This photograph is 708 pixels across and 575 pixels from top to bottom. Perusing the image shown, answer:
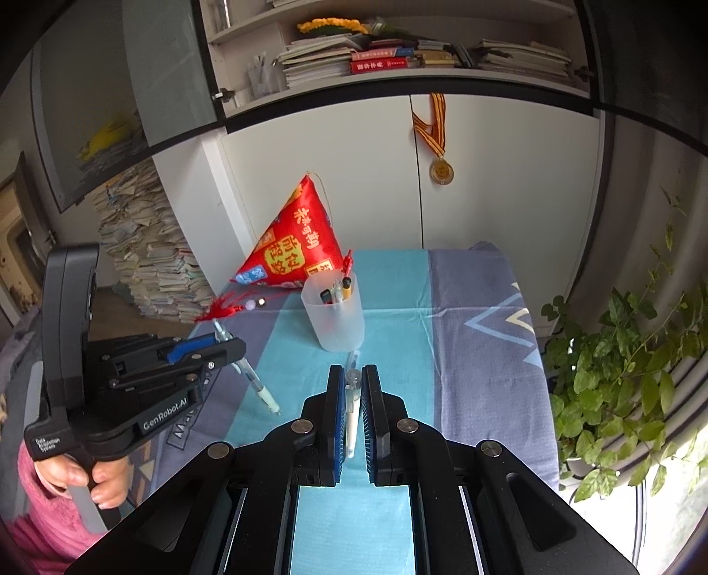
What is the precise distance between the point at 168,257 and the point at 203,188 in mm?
553

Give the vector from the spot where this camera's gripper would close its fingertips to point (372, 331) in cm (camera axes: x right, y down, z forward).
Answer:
(2.9, 0.6, 26.4)

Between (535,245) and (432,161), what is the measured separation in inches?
15.34

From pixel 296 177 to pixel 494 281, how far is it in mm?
553

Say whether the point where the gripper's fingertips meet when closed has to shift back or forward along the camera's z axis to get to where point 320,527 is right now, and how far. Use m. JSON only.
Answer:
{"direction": "forward", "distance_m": 0.074}

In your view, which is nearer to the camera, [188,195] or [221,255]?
[188,195]

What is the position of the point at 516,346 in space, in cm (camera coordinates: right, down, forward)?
(22.5, 6.1, 32.1)

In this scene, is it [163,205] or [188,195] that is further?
[163,205]

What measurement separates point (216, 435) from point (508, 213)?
2.595ft

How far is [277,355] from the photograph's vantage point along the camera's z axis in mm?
389

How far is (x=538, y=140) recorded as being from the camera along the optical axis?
18.08 inches

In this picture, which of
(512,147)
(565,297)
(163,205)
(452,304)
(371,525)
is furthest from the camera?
(163,205)

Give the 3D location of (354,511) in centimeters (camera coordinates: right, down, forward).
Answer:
(0.3, 20.8, 21.3)

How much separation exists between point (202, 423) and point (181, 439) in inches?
1.67

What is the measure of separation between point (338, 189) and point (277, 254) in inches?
13.73

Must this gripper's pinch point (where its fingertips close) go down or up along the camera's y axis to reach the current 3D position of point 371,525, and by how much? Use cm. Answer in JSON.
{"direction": "down", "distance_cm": 18.1}

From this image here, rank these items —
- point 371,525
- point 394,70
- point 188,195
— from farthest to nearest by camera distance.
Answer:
1. point 188,195
2. point 394,70
3. point 371,525

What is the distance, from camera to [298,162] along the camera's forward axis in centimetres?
63.9

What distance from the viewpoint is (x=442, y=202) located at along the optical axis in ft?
2.11

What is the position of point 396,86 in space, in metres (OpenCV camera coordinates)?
(0.102, -0.497, 0.476)

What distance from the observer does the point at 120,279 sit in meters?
1.25

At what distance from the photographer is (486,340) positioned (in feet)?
1.12

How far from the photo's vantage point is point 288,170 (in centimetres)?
65.8

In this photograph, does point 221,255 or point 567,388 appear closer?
point 567,388

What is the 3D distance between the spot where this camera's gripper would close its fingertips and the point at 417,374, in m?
0.22

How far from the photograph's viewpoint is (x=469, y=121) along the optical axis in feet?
1.59

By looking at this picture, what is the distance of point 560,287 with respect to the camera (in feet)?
2.36
